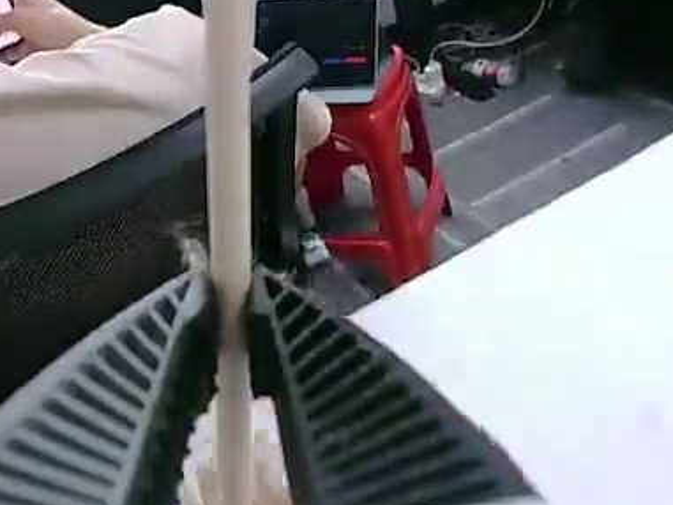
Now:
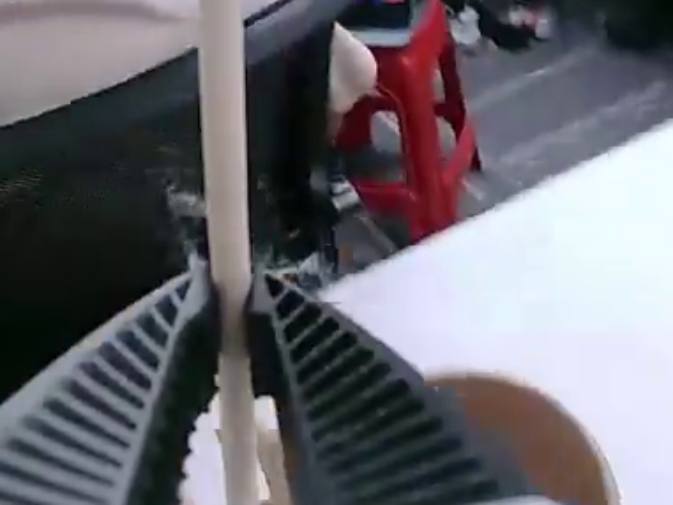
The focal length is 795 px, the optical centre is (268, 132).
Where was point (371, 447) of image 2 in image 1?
on the gripper
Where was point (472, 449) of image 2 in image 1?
on the gripper
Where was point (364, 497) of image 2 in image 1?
on the gripper
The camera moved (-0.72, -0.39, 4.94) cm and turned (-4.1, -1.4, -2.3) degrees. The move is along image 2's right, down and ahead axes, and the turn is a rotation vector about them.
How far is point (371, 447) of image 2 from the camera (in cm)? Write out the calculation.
Match in image 1: it moves with the camera, so can't triangulate
Depth ≈ 9.0 cm
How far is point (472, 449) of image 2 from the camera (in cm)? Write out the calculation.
Match in image 1: it moves with the camera, so can't triangulate
Depth ≈ 8.9 cm
